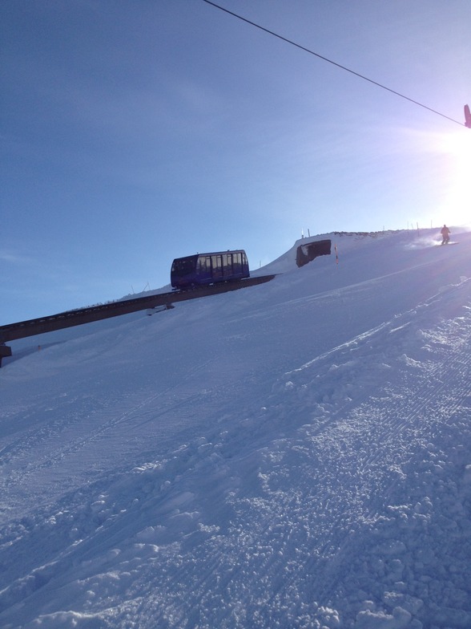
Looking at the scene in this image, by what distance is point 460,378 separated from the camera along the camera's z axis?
6090mm

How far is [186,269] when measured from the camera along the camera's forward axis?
31.1 metres

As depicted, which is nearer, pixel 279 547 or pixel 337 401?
pixel 279 547

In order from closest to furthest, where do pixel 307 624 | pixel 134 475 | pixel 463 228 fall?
pixel 307 624
pixel 134 475
pixel 463 228

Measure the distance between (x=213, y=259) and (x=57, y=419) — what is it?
24.7 metres

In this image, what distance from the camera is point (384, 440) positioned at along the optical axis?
487 centimetres

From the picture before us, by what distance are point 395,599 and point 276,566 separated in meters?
0.86

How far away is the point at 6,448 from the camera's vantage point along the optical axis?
740cm

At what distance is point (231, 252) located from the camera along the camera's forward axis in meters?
34.0

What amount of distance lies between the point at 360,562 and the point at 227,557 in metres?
1.01

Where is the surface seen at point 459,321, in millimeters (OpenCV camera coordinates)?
(4283, 130, 8586)

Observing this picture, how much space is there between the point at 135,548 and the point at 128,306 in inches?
929

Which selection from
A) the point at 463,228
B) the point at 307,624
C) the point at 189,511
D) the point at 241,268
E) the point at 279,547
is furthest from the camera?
the point at 463,228

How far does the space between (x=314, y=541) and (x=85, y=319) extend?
925 inches

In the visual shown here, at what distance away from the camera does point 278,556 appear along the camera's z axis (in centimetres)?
346

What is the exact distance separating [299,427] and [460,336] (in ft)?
13.0

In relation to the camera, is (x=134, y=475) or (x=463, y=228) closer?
(x=134, y=475)

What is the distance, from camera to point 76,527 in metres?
4.45

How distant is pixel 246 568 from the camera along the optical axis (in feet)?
11.1

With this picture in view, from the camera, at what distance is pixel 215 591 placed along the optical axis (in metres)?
3.21

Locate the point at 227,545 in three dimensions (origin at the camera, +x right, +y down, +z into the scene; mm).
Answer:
(-69, 1882, 3668)

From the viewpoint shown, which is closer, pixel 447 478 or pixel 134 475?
pixel 447 478

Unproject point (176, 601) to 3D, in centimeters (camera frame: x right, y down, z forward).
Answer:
(-42, 203, 318)
